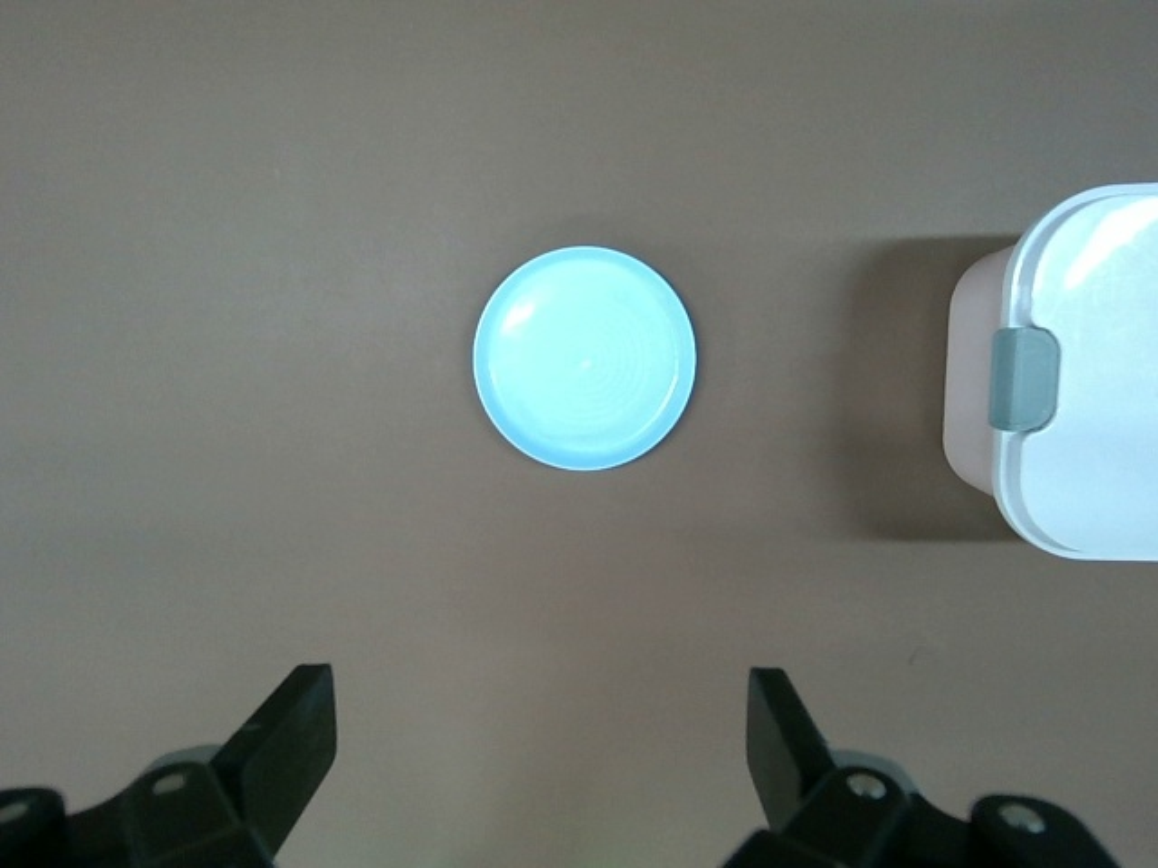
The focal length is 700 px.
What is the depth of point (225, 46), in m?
0.582
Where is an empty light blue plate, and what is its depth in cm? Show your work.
Location: (585, 357)
Endpoints: (584, 246), (584, 471)
Apparent size = 471 − 246 = 225 px
Actual size ≈ 18.8 cm
Depth = focal length × actual size / apparent size = 700 × 18.8 / 225 = 58.5 cm
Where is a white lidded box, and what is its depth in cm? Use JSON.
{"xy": [1086, 360], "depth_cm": 43.7}
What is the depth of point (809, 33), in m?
0.562
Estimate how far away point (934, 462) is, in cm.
60.3
